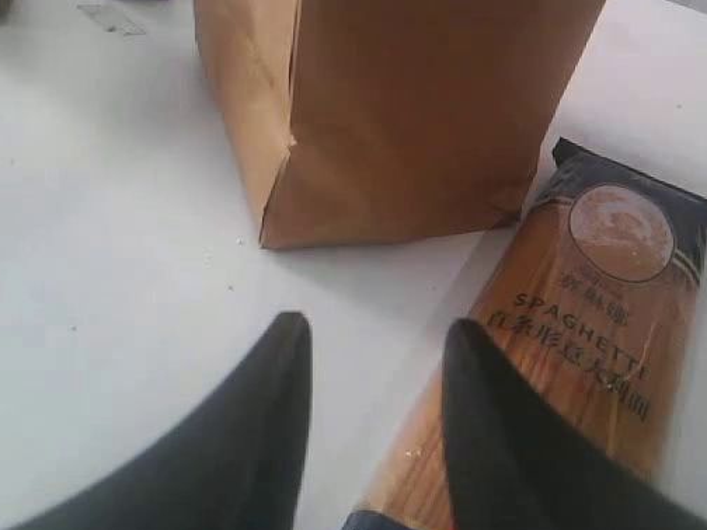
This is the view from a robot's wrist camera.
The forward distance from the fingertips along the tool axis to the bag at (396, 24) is 16.0 cm.
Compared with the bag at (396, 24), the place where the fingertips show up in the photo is lower.
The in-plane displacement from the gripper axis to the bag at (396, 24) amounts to 0.9 cm to the right and 3.6 cm up.
